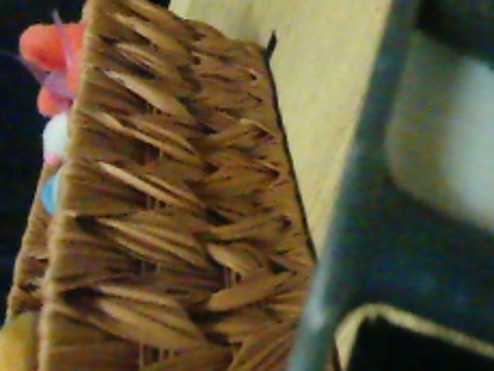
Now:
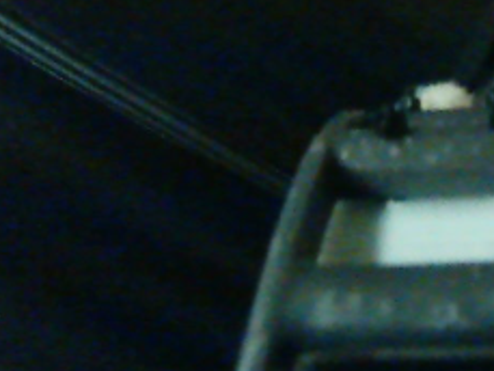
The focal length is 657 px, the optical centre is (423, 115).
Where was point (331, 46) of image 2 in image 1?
out of view
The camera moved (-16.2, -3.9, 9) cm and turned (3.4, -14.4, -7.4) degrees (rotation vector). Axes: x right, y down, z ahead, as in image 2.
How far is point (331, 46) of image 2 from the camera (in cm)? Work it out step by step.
Match in image 1: out of view, so can't triangulate
Depth ≈ 56.1 cm
